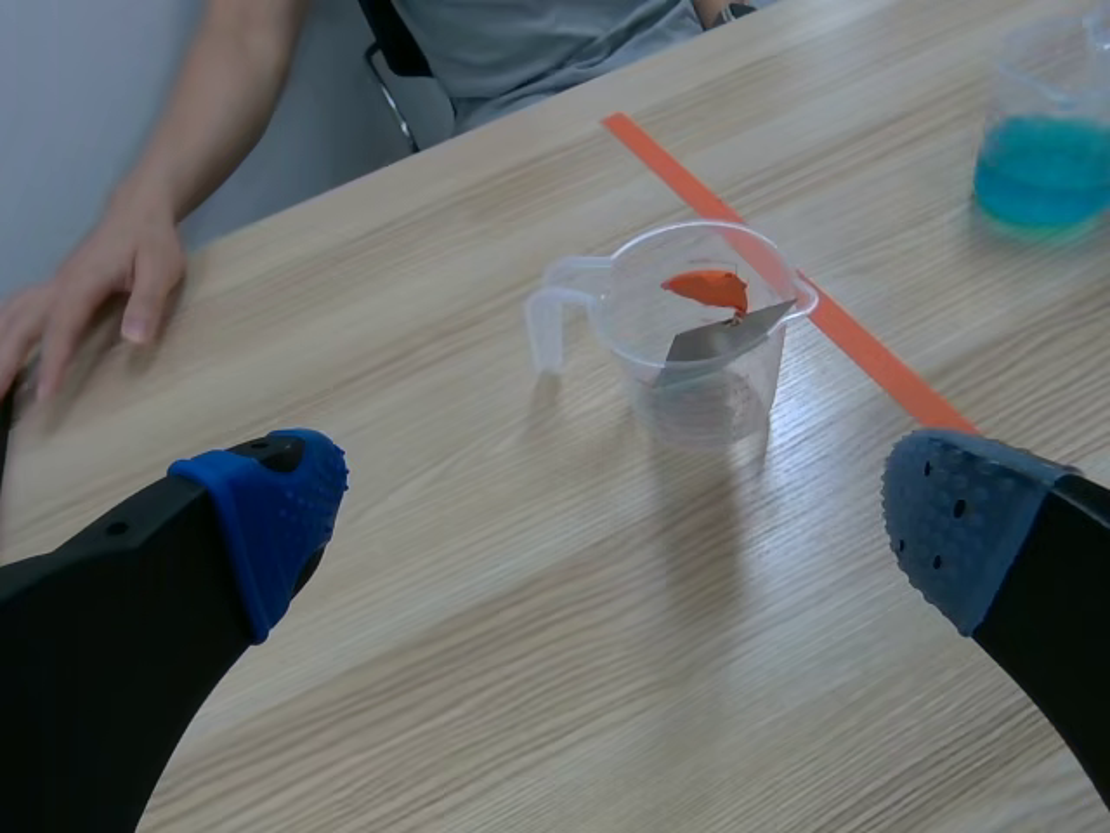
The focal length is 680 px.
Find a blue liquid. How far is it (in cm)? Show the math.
Pixel: (1043, 174)
Edge pixels: (1042, 117), (1042, 226)
Size in the image = 226 − 117 = 109 px
Physical size ≈ 6.3 cm
Distance from the camera = focal length × physical size / size in the image = 680 × 6.3 / 109 = 39.3 cm
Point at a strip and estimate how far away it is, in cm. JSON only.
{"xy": [892, 373], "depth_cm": 36.6}
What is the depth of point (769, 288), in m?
0.32
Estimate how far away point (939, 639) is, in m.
0.29
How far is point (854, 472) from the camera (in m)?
0.34
